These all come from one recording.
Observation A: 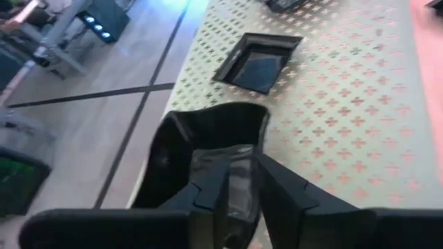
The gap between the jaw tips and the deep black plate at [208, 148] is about 76mm.
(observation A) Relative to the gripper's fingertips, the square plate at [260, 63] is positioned 24mm right, 40mm up and 119mm forward.
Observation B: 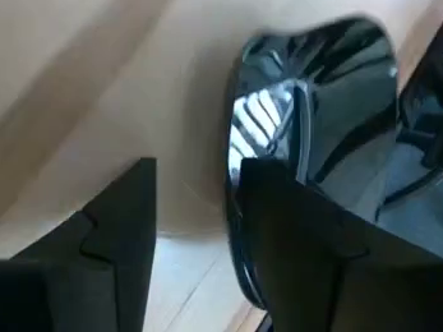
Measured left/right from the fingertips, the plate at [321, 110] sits 42mm right.
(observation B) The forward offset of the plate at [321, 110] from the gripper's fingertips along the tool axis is 32mm.
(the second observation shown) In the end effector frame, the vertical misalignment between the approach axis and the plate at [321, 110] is 8mm up.
